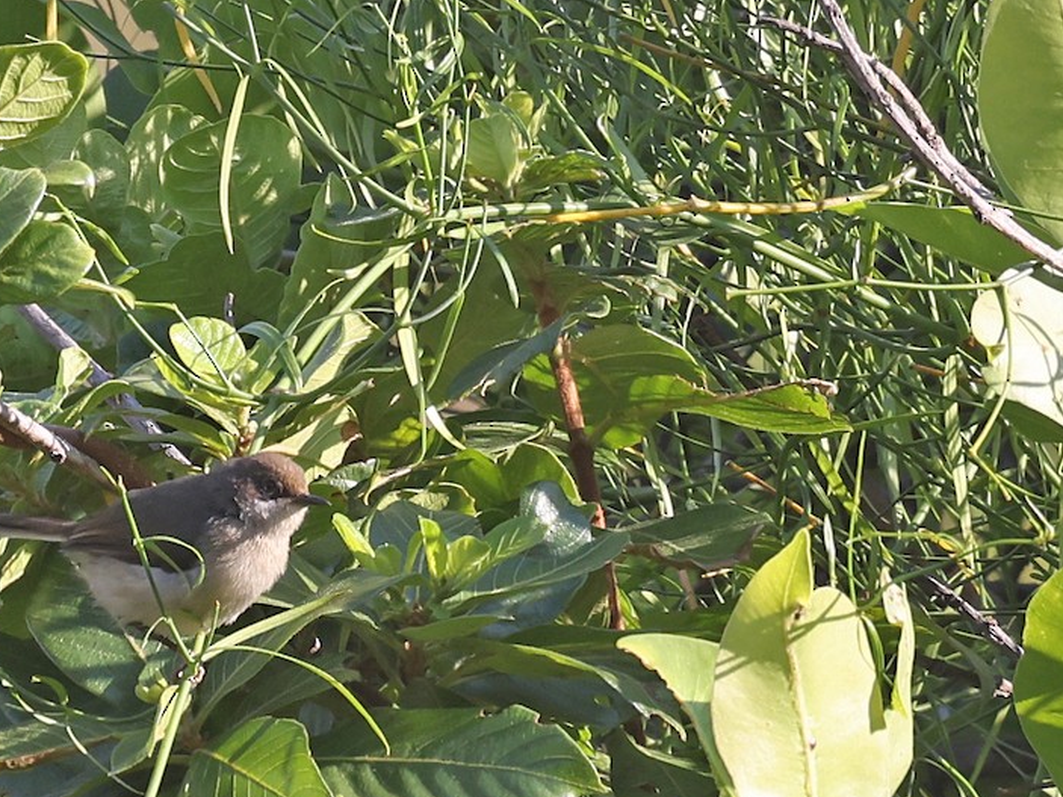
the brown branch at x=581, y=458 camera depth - 730 millimeters
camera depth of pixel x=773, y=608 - 605 millimeters
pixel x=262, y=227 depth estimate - 776 millimeters
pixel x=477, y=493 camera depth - 731 millimeters
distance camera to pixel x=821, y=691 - 611 millimeters
